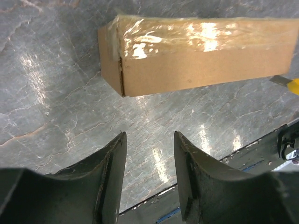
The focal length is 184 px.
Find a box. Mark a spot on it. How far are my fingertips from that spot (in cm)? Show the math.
Where the fingertips would meet: pixel (149, 136), depth ≈ 14.9 cm
Box: pixel (196, 60), depth ≈ 14.1 cm
Forward = object depth − fingertip depth = 14.1 − 14.9 = -0.8 cm
Right of the fingertips ≈ 3.6 cm
Down from the fingertips ≈ -5.9 cm
Distance = √(forward² + right² + down²) = √((-0.8)² + 3.6² + (-5.9)²) = 7.0 cm
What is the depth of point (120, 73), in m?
0.123
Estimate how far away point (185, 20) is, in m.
0.125
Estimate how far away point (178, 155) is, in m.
0.125
